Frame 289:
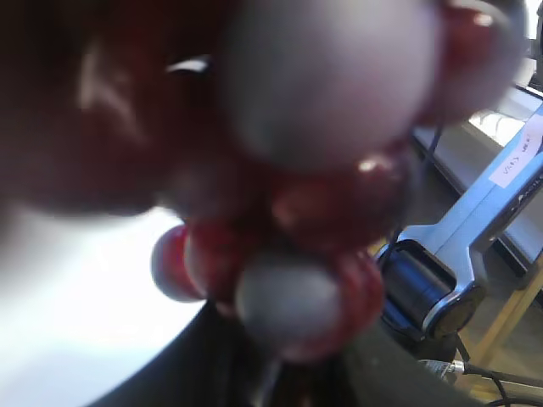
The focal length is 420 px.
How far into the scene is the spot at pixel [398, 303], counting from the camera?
40.8cm

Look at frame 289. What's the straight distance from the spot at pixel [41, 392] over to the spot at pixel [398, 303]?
31.2cm

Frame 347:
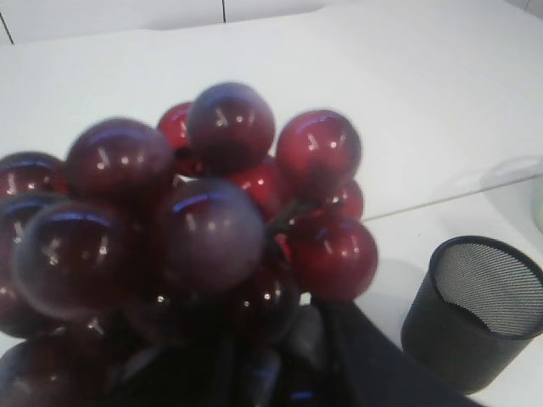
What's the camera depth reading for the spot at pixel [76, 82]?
66.1cm

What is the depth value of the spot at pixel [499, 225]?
45.1cm

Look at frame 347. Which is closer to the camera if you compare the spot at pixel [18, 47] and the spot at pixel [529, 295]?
the spot at pixel [529, 295]

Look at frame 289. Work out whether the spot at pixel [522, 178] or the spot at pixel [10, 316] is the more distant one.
the spot at pixel [522, 178]

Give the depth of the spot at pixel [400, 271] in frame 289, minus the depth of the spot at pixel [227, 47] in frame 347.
-32.6cm

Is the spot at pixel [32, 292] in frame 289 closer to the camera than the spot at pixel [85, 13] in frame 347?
yes

